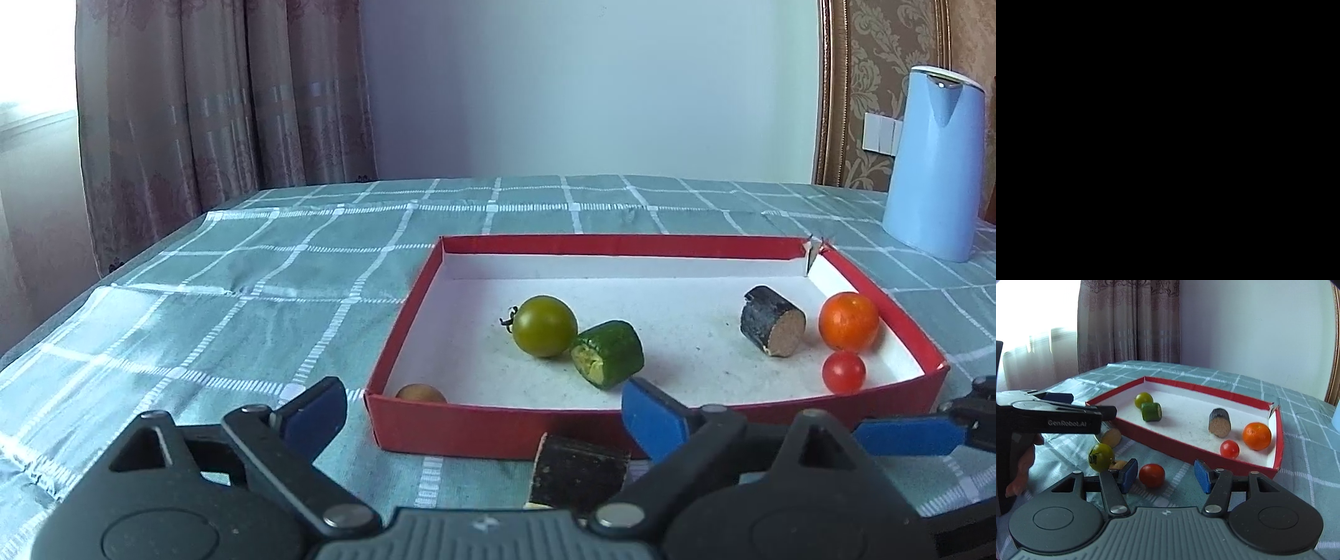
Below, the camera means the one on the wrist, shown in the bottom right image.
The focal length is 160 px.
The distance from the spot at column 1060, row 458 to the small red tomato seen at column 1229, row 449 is 9 in.
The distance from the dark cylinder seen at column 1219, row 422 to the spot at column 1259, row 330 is 40 in.
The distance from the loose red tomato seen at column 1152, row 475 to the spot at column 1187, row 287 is 58 in.
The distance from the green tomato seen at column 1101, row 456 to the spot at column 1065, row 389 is 16 in.
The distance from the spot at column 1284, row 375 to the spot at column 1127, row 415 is 41 in.
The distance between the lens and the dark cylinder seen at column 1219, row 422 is 9 in.
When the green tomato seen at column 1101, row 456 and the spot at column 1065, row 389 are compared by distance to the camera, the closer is the green tomato seen at column 1101, row 456.
